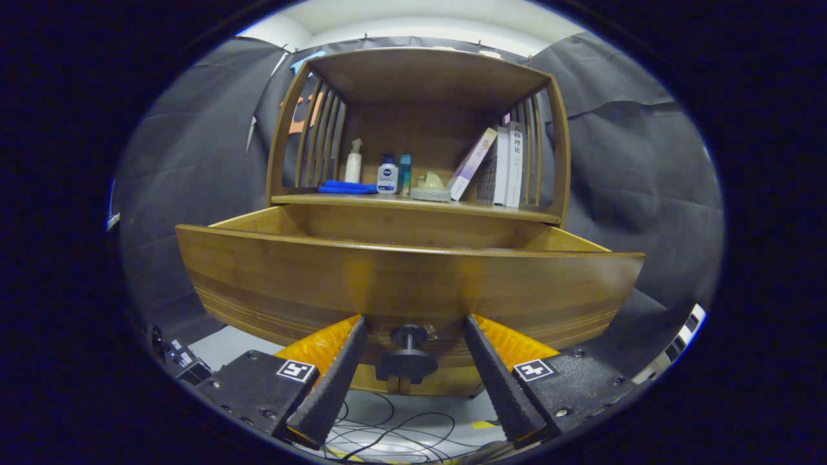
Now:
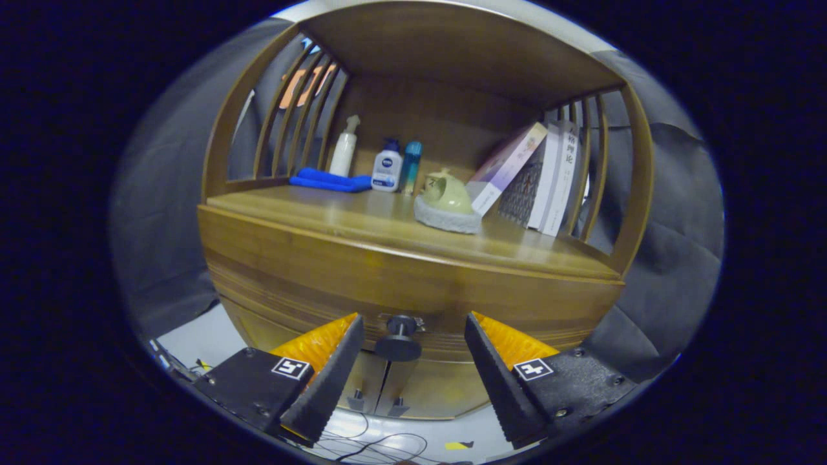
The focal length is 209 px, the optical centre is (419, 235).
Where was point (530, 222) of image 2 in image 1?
[495, 199]
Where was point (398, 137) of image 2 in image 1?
[392, 153]
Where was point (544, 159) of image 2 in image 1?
[498, 153]
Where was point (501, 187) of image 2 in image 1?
[468, 178]
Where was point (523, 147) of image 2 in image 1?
[480, 147]
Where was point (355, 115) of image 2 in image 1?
[357, 139]
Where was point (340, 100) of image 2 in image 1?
[344, 126]
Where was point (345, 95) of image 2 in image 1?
[347, 122]
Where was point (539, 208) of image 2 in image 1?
[500, 189]
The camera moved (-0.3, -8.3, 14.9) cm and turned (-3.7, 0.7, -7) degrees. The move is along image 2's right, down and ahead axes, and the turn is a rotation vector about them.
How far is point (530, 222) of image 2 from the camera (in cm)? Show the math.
Same point in image 1: (495, 199)
Lens distortion: too large to triangulate
Depth by eye: about 33.8 cm
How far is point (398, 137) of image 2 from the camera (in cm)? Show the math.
Same point in image 1: (392, 153)
Lens distortion: too large to triangulate
Depth by eye: about 45.1 cm
